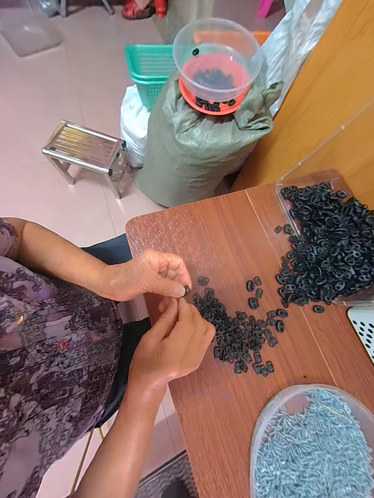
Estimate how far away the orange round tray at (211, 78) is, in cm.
47.3
